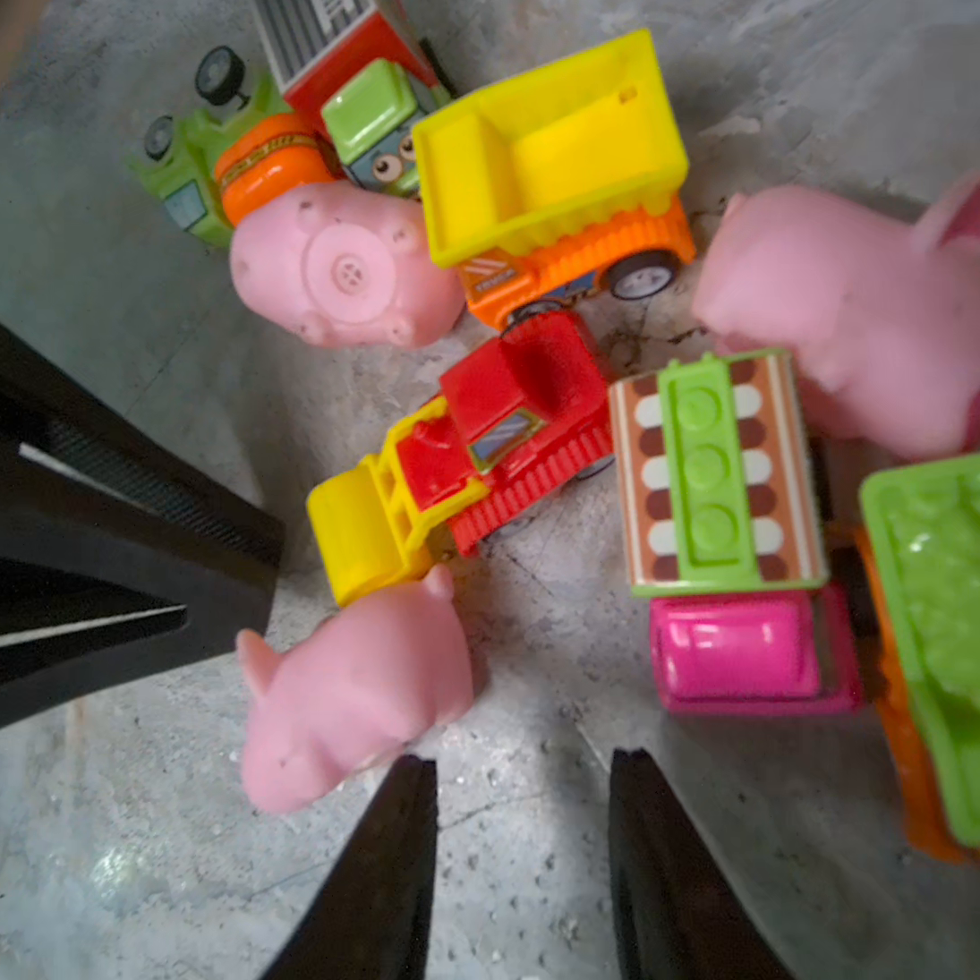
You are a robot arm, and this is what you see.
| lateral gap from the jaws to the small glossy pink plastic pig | left: 3 cm |
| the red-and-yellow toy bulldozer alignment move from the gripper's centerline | left: 0 cm, up: 5 cm |
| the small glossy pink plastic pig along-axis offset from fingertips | 1 cm |
